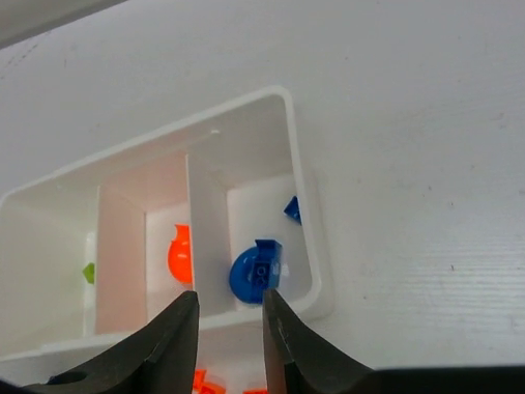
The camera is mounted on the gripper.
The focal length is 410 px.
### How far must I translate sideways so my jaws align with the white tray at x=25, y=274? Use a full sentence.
I need to move sideways to line up with the white tray at x=25, y=274, and the move is 18 centimeters left.

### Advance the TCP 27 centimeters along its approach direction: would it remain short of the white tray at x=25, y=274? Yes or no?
No

